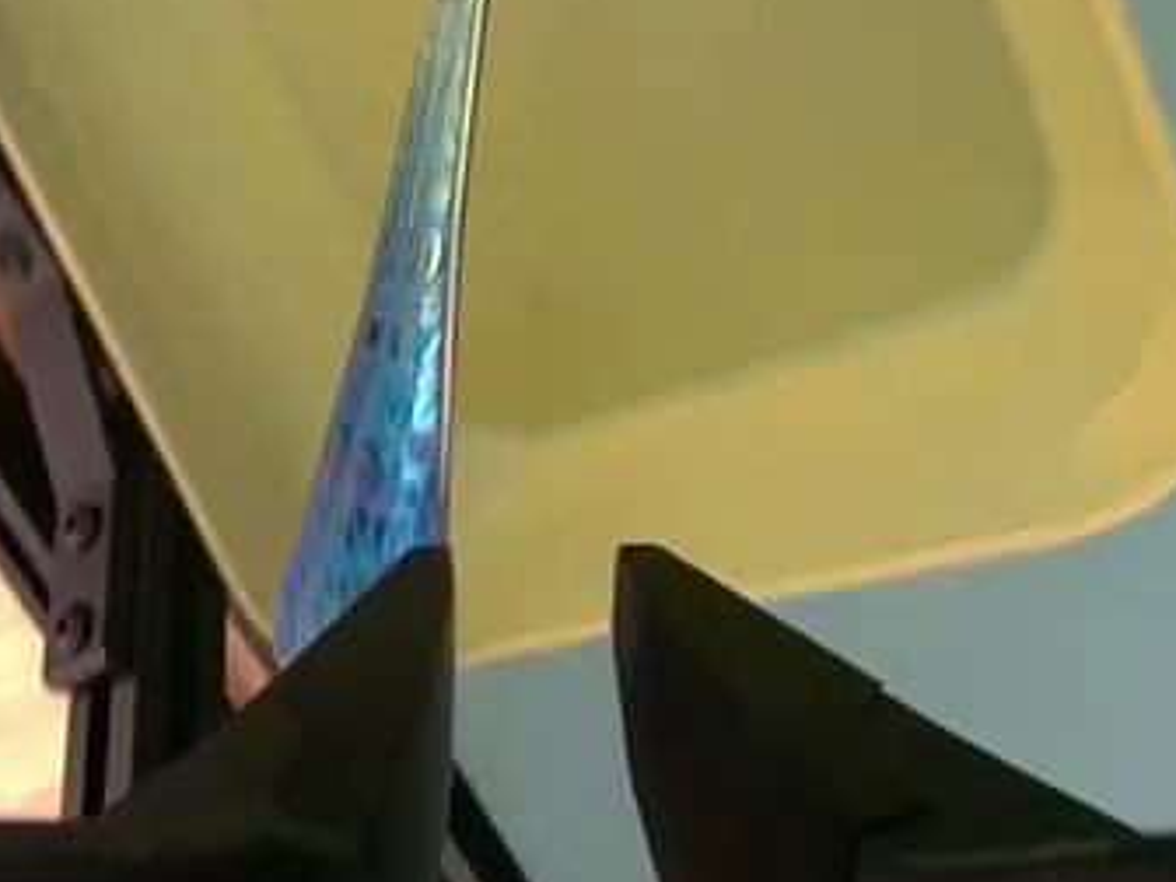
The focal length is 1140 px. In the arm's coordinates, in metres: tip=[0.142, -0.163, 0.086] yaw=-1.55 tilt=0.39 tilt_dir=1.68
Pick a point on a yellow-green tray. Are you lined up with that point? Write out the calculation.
Yellow-green tray: at (831, 138)
Going straight down, the gripper lands at: (699, 308)
Error right in the image ~ 0.018 m
Error up in the image ~ 0.030 m
Image right, in the arm's axes = (cos(yaw), sin(yaw)) = (cos(-1.55), sin(-1.55)) = (0.021, -1.000)
Image up, in the arm's axes = (-sin(yaw), cos(yaw)) = (1.000, 0.021)
Move = error right * image right + error up * image up = 0.018 * (0.021, -1.000) + 0.030 * (1.000, 0.021) = (0.030, -0.017) m
Goal = tip + move = (0.142, -0.163) + (0.030, -0.017) = (0.172, -0.180) m
Distance to move = sqrt(0.030**2 + (-0.017)**2) = 0.034 m
Lined up (within 0.02 m)? 0.034 >= 0.02, so no
